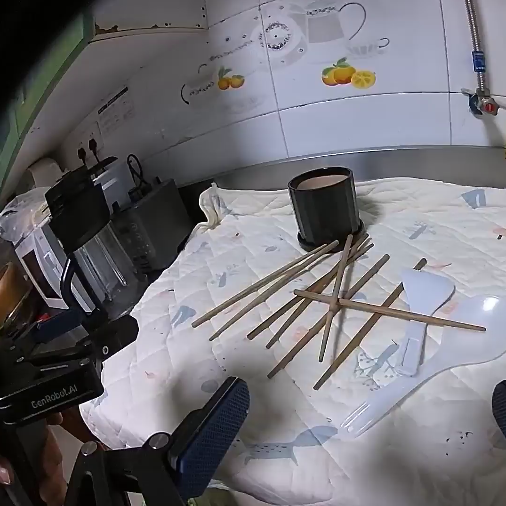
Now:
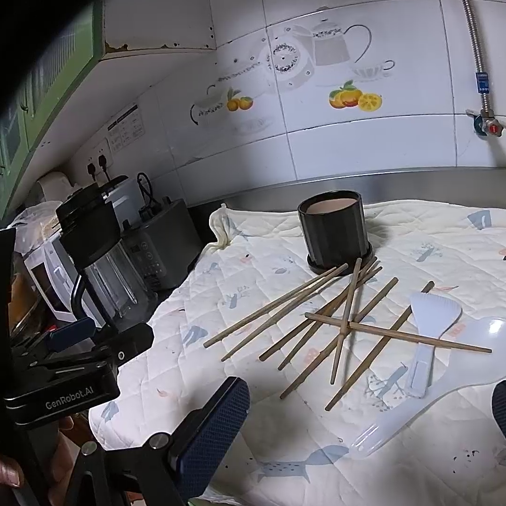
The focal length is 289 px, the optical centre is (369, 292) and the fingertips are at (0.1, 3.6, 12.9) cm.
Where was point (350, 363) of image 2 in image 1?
[339, 341]
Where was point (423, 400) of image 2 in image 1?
[415, 379]
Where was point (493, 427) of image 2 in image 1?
[488, 411]
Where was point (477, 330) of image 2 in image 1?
[471, 307]
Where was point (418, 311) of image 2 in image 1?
[410, 288]
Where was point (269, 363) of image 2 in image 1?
[258, 341]
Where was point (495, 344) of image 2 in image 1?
[490, 322]
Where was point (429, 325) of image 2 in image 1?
[422, 303]
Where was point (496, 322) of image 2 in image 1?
[490, 300]
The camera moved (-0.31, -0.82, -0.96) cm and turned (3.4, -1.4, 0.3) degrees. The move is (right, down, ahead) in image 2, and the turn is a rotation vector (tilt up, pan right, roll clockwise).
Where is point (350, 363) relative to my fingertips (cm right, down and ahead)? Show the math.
Match in image 1: (339, 341)
Lens distortion: small
Corrected for the turn = (339, 341) rotated by (-3.4, 1.4, -0.3) degrees = (346, 359)
Disparity in x = 346 - 350 = -4 px, too small to triangulate
Estimated depth: about 32.0 cm
Right of the camera: about -2.2 cm
Down from the camera: about 8.0 cm
Offset = (right, down, depth) - fingertips = (-2.2, 8.0, 32.0) - (0.1, 3.6, 12.9) = (-2.3, 4.4, 19.1) cm
Would closing now pinch that exact spot? no
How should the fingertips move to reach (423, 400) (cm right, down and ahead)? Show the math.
Match in image 1: (415, 379)
Lens distortion: small
Corrected for the turn = (415, 379) rotated by (-3.4, 1.4, -0.3) degrees = (424, 398)
Disparity in y = 398 - 400 = -2 px, too small to triangulate
Estimated depth: about 25.5 cm
Right of the camera: about 5.1 cm
Down from the camera: about 10.1 cm
Offset = (right, down, depth) - fingertips = (5.1, 10.1, 25.5) - (0.1, 3.6, 12.9) = (5.0, 6.5, 12.6) cm
Would closing now pinch that exact spot? no
